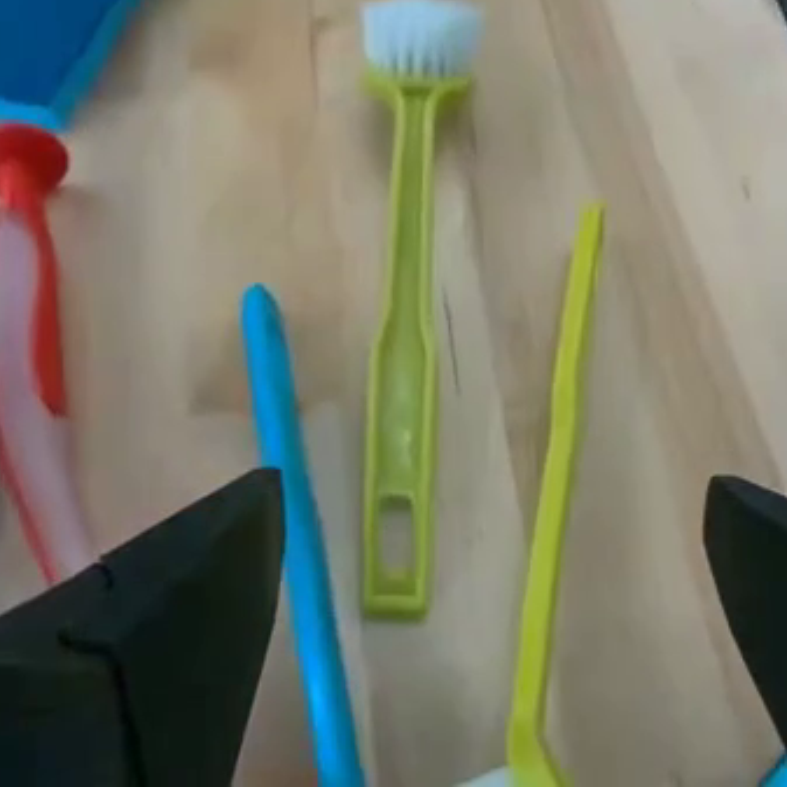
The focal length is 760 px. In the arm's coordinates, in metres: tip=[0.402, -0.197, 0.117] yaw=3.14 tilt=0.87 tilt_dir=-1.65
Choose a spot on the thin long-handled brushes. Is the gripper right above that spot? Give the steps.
Thin long-handled brushes: at (405, 318)
Going straight down, the gripper lands at: (444, 634)
Error right in the picture ≈ -0.012 m
Error up in the picture ≈ 0.082 m
Picture right, in the arm's axes = (cos(yaw), sin(yaw)) = (cos(3.14), sin(3.14)) = (-1.000, 0.002)
Picture up, in the arm's axes = (-sin(yaw), cos(yaw)) = (-0.002, -1.000)
Move = error right · picture right + error up · picture up = -0.012 · (-1.000, 0.002) + 0.082 · (-0.002, -1.000) = (0.012, -0.082) m
Target = tip + move = (0.402, -0.197) + (0.012, -0.082) = (0.414, -0.279) m
Length of the move = √(0.012² + (-0.082)²) = 0.083 m
Lined up (within 0.02 m)? 0.083 ≥ 0.02, so no
